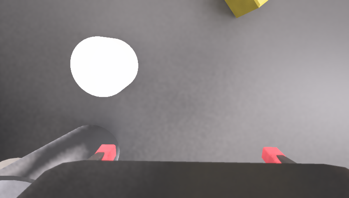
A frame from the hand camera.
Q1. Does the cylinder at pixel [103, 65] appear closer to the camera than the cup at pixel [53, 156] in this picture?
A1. No.

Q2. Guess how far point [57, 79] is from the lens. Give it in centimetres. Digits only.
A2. 19.9

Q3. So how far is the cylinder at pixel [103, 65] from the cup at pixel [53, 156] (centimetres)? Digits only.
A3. 7.8

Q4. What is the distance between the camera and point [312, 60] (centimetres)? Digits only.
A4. 19.1

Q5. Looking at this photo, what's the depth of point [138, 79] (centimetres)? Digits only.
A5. 19.8

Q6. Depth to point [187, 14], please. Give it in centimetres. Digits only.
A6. 18.1

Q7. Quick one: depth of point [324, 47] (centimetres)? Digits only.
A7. 18.8

